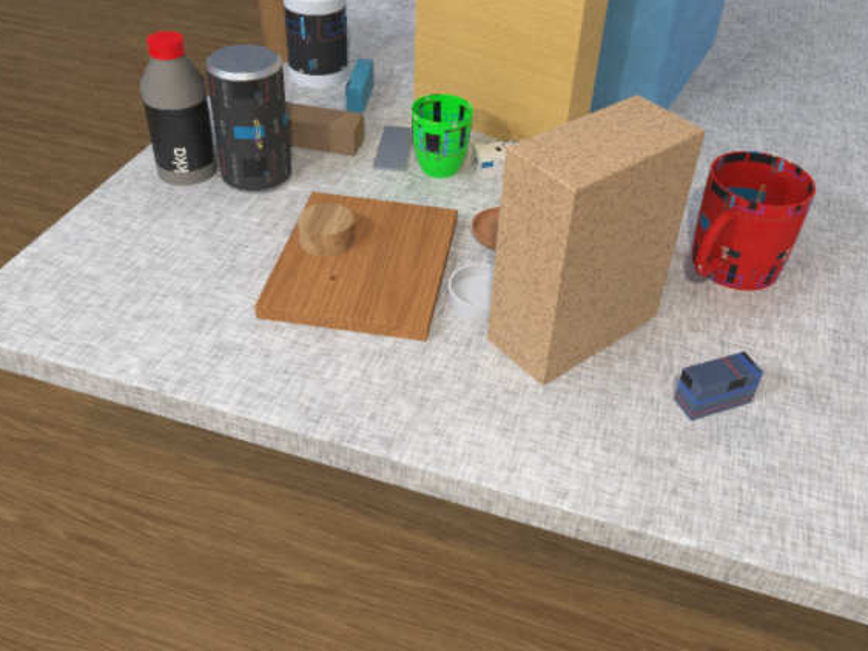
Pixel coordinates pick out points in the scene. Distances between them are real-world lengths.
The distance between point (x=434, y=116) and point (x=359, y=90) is 0.111 m.
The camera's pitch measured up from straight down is 47 degrees.
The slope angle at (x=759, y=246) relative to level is 88 degrees.
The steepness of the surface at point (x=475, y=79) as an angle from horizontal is 90 degrees.
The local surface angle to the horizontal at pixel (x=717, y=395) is 90 degrees.
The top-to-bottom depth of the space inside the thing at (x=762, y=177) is 0.087 m.
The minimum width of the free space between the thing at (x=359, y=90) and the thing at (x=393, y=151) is 0.036 m.
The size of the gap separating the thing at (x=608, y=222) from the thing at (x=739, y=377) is 0.068 m.
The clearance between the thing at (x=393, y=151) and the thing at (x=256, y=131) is 0.079 m.
